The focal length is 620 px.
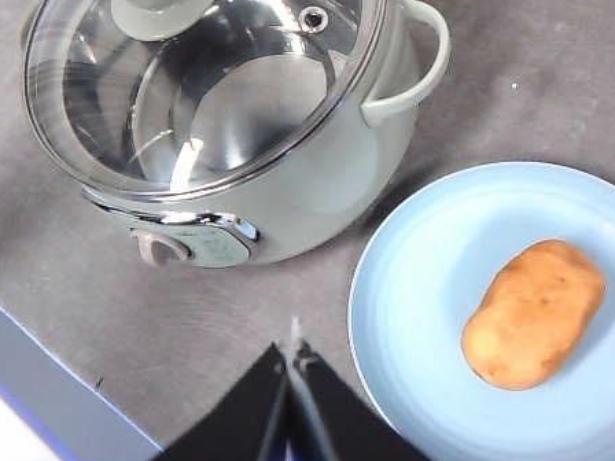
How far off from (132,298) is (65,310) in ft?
0.20

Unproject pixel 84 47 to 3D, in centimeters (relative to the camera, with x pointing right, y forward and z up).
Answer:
(-15.5, 42.9, 12.7)

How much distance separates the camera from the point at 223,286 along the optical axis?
46.8cm

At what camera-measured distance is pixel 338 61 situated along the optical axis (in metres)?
0.45

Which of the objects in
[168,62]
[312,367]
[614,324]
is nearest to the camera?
[312,367]

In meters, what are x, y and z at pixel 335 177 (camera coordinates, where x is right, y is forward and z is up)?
(0.017, 0.373, 0.032)

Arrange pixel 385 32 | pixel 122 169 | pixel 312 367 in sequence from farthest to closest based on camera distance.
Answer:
pixel 122 169 → pixel 385 32 → pixel 312 367

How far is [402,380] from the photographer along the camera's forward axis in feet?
1.30

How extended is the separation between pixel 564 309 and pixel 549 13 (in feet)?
0.81

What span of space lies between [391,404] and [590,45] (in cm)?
28.9

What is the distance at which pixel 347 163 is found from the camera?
0.37 meters

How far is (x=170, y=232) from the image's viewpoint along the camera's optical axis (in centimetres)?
37.5

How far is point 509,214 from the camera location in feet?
1.36

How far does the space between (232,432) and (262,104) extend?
416 millimetres

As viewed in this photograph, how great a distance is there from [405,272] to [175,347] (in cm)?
18.1

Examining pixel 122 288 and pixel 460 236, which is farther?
pixel 122 288

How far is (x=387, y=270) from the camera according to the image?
0.42 meters

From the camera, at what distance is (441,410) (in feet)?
1.27

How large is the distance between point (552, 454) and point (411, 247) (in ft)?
0.49

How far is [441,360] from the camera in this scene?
39.7cm

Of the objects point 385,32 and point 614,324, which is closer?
point 385,32

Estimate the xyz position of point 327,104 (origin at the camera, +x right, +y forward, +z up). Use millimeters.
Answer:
(11, 336, 68)

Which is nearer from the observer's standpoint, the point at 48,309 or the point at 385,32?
the point at 385,32
